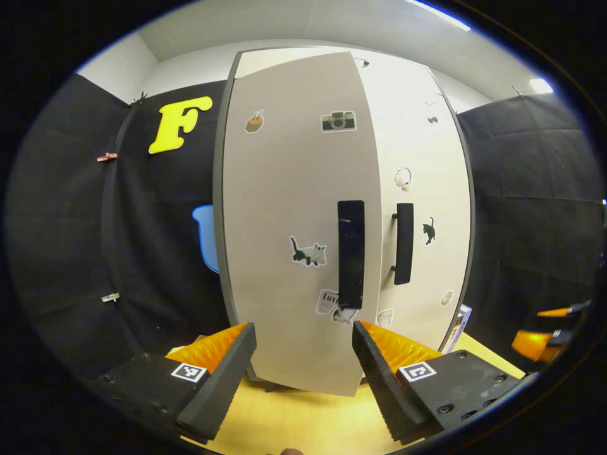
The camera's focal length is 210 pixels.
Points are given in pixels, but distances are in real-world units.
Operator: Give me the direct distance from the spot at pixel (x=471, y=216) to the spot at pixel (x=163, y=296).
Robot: About 1068 mm
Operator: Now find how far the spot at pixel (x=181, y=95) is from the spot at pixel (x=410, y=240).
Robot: About 1100 mm
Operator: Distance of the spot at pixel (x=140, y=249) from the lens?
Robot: About 634 mm
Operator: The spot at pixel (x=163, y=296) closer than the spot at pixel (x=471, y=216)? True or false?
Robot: False
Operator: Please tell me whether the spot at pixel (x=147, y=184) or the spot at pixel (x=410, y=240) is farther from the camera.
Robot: The spot at pixel (x=147, y=184)
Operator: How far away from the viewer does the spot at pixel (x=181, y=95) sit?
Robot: About 626 mm
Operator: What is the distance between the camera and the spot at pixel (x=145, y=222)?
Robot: About 639 mm
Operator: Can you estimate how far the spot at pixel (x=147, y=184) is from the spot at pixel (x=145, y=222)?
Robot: About 179 mm
